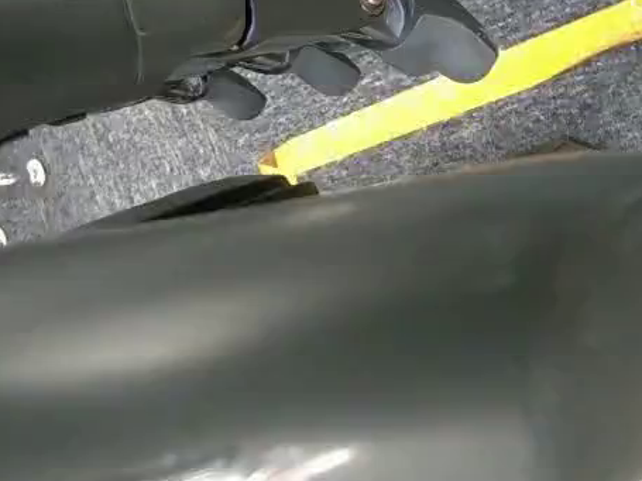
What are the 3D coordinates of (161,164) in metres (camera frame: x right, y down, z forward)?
(-0.192, -0.092, 0.729)

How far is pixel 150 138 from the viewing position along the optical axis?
0.732 meters

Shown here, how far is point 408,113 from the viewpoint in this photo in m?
0.539

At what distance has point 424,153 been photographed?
0.540m

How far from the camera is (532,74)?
47.4 cm

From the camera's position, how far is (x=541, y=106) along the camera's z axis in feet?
1.564

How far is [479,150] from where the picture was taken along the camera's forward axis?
51.3 centimetres

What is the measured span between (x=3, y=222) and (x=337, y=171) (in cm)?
60.0

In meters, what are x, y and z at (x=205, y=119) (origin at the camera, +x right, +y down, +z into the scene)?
(-0.130, -0.136, 0.675)

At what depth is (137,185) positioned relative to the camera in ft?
2.493

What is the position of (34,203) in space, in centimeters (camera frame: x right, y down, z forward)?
(-41.8, -5.4, 88.1)

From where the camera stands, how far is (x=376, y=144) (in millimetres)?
563

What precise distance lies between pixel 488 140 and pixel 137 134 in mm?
441

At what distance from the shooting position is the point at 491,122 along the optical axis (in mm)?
501
